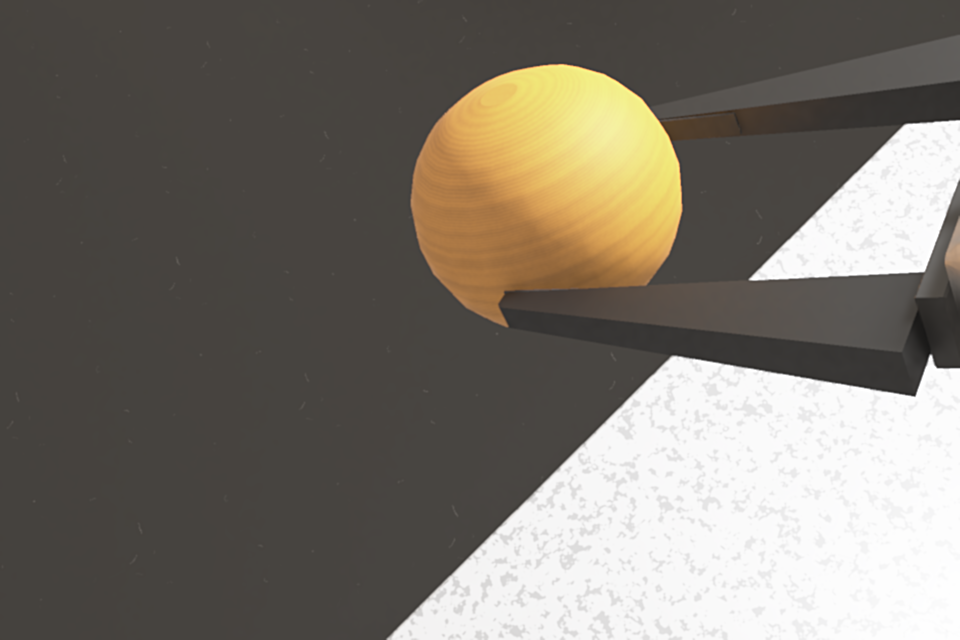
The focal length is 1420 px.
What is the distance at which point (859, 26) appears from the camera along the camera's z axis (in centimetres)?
201.1

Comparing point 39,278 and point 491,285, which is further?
point 39,278

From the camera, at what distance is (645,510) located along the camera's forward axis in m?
0.707

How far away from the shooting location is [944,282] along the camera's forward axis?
0.265m

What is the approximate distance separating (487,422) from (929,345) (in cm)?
151.5

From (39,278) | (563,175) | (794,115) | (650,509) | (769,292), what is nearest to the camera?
(769,292)

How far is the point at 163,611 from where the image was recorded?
171.6 centimetres

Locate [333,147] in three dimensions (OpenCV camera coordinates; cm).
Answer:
(-21.1, -24.8, 204.6)

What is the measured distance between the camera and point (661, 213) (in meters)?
0.337

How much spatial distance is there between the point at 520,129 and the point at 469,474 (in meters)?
1.438

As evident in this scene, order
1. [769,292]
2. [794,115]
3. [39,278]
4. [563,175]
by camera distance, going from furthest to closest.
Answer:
1. [39,278]
2. [794,115]
3. [563,175]
4. [769,292]

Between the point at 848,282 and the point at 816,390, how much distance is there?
1.497 feet

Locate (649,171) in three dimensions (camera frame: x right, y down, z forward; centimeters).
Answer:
(4.0, -3.5, 33.3)

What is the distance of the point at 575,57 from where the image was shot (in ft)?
6.766

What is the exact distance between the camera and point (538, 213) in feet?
1.063

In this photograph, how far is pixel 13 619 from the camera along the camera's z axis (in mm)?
1741

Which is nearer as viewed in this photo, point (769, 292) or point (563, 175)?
point (769, 292)

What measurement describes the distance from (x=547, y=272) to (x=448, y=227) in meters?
0.026

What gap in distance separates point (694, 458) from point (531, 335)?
1.119m

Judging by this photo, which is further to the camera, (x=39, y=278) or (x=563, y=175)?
(x=39, y=278)

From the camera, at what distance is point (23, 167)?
2.118 meters

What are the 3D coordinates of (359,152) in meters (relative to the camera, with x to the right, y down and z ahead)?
(-0.172, -0.239, 2.034)
